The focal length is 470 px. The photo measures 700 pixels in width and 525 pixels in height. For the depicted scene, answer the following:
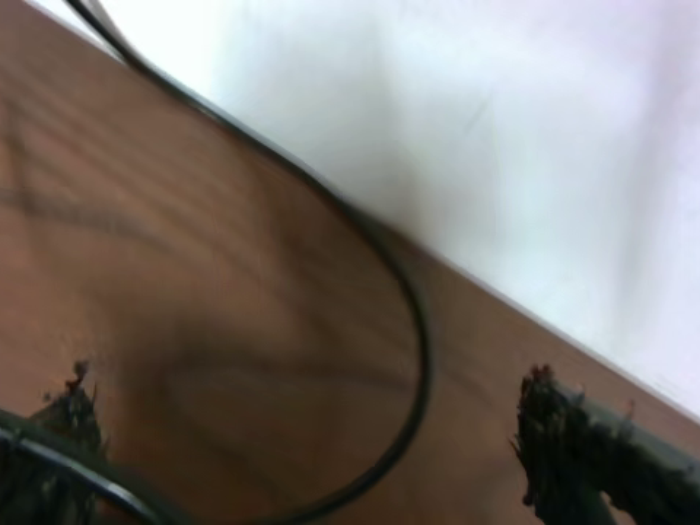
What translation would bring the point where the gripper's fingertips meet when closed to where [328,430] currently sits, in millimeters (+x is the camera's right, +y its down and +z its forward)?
(2, 27, 78)

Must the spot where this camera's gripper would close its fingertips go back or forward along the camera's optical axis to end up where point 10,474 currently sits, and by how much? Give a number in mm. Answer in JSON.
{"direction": "back", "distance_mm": 22}

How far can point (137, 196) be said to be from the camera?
0.17 meters

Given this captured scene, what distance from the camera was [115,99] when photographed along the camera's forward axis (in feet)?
0.59

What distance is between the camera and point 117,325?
0.15 metres

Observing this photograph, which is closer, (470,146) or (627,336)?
(470,146)

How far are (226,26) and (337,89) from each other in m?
0.04

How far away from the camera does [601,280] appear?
20.7cm

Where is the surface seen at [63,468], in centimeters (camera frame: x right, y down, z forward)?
(-5.6, 4.1, 8.7)

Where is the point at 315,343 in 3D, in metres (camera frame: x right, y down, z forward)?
(-0.014, 0.031, 0.183)

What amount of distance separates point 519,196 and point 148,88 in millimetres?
153

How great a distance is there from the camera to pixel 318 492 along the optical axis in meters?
0.16

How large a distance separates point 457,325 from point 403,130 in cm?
9.4

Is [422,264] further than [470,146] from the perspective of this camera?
Yes

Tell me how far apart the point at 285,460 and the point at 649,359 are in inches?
7.31

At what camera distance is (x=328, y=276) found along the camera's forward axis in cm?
19.6

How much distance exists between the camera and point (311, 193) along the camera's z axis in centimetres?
20.8

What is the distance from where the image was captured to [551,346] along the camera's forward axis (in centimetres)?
24.4

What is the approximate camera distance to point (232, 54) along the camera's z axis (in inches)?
6.46

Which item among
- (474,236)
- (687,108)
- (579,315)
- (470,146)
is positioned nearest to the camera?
(687,108)

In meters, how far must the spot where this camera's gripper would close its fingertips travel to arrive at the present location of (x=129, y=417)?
0.08

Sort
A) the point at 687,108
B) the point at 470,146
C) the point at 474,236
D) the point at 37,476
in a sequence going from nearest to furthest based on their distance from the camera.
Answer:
the point at 37,476, the point at 687,108, the point at 470,146, the point at 474,236

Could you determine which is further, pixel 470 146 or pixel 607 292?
pixel 607 292

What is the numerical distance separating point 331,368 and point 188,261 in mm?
67

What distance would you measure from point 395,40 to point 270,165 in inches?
3.10

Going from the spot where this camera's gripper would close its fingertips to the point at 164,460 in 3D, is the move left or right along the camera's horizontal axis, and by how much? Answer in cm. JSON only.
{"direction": "left", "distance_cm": 4.8}

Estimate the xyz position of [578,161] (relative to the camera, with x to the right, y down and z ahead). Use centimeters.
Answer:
(7.5, -3.4, 16.4)
